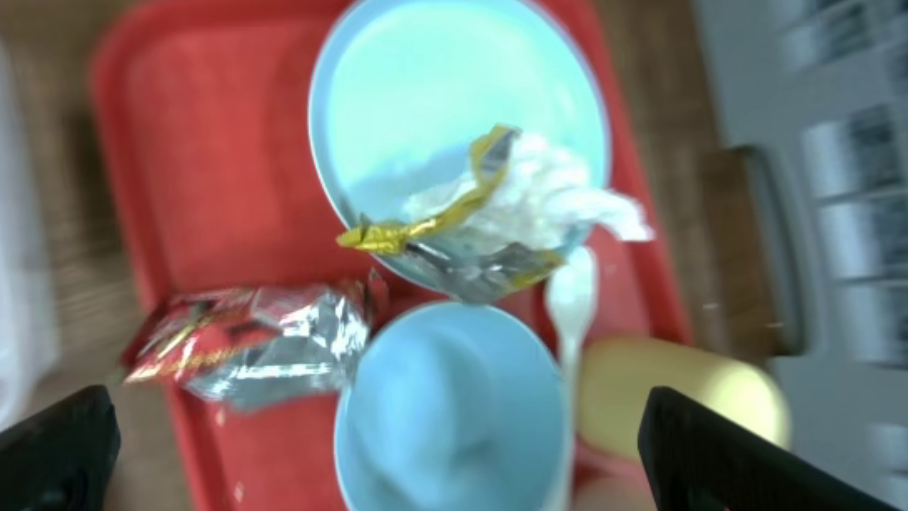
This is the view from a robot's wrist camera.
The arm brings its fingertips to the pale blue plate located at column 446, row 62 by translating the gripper 3.8 centimeters right, 1.6 centimeters up and 25.8 centimeters forward.
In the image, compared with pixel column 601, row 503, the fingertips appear higher.
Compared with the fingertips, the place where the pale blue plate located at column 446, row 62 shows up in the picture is higher.
